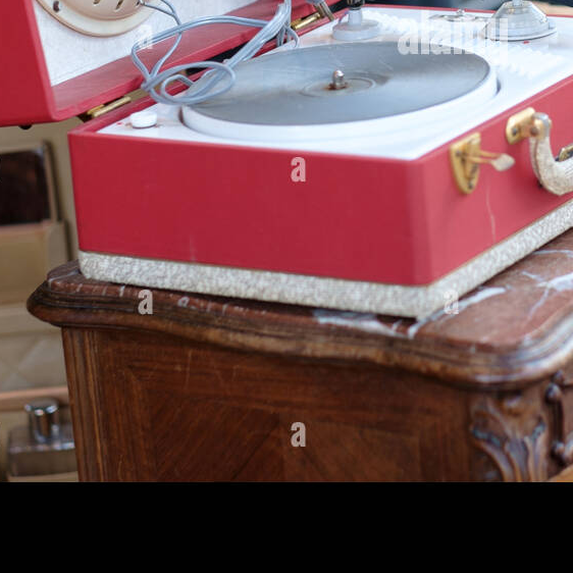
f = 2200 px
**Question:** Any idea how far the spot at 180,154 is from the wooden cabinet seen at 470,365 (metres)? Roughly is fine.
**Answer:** 0.22 metres

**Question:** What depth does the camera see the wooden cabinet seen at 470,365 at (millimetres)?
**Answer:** 1272 millimetres

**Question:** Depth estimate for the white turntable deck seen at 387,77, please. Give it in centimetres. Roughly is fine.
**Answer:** 142 centimetres

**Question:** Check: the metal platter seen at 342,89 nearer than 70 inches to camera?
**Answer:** yep

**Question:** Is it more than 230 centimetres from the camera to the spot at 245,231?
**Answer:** nope

